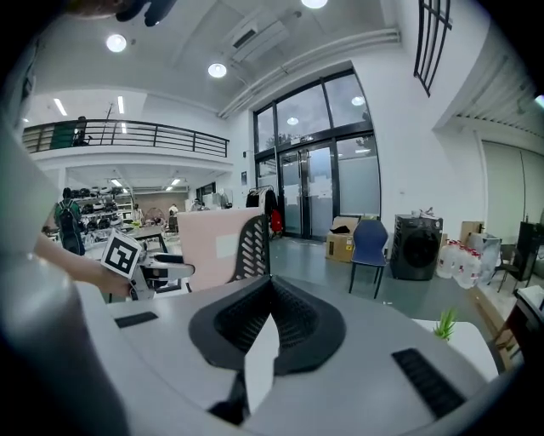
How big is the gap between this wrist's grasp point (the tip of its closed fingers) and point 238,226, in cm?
26.0

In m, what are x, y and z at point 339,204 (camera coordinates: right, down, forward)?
(1.542, -0.198, 2.752)

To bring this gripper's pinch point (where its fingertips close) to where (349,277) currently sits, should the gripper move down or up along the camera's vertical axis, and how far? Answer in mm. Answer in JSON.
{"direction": "down", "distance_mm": 879}

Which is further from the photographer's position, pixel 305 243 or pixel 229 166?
pixel 229 166

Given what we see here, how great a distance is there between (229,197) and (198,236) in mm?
4691

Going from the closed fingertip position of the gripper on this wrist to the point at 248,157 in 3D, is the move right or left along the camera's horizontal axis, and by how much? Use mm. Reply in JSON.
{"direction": "left", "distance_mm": 781}

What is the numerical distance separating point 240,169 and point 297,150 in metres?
2.13

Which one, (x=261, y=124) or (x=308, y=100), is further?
(x=261, y=124)

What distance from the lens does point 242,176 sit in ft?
14.13

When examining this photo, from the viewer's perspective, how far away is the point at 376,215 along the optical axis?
2.29 metres

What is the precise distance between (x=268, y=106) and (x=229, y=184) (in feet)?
10.38

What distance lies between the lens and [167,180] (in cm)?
461.2

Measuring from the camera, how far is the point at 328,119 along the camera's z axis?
261.1 centimetres

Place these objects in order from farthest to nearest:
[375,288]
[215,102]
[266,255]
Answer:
[215,102]
[375,288]
[266,255]

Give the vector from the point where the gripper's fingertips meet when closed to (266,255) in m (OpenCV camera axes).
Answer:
(-0.013, 0.087, 0.305)

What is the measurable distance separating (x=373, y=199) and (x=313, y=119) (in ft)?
8.14

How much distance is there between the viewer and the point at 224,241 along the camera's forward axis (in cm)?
32.5

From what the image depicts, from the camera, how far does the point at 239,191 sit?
4504mm

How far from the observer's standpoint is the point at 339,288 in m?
1.42

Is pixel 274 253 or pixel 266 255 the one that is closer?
pixel 266 255

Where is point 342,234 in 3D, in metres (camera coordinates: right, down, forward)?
(1.268, 0.380, 2.126)

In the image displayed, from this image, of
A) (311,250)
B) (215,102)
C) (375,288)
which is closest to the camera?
(375,288)

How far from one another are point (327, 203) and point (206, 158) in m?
4.01

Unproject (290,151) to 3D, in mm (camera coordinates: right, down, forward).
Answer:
(501, -1743, 3378)

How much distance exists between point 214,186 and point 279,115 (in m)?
4.31

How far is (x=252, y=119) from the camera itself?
400.9 centimetres

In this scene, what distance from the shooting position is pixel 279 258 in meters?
2.45
